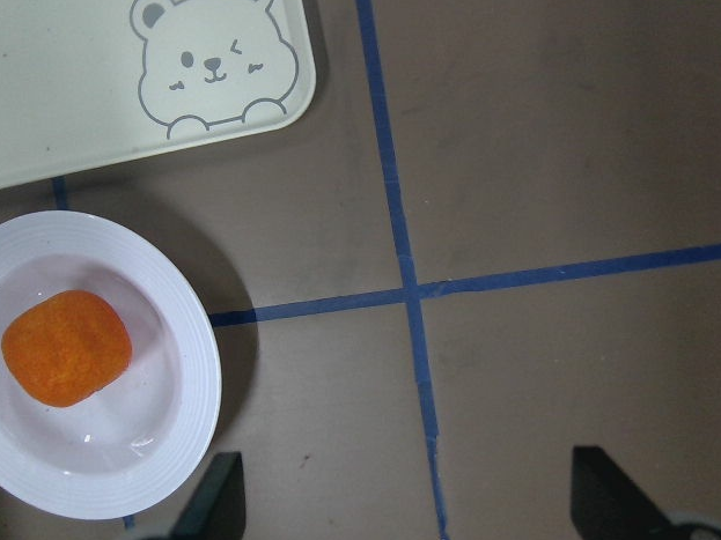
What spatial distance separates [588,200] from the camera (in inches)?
13.48

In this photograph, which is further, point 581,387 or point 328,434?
point 328,434

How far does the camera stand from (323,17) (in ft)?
1.15

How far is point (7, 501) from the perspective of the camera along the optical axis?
17.59 inches

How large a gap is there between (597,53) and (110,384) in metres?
0.41

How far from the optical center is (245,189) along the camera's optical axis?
0.38 m

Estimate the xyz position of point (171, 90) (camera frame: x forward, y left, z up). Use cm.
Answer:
(37.2, 13.0, 12.4)

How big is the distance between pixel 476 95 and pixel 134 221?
0.26 metres

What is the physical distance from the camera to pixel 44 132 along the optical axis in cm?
39.1

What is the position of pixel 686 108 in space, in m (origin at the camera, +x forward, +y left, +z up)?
(0.326, -0.200, 0.099)

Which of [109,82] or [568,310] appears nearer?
[568,310]

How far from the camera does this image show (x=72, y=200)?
39.9 centimetres

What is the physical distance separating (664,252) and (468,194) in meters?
0.13

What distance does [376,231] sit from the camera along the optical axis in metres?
0.37

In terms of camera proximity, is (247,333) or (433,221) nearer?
(433,221)

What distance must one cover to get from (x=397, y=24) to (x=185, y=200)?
188mm

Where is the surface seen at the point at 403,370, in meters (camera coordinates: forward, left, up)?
(0.377, -0.030, -0.070)

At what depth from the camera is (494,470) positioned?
0.38 m

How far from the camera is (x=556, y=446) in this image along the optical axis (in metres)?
0.37

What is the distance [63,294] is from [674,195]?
399 mm

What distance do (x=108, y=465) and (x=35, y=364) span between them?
0.11 metres
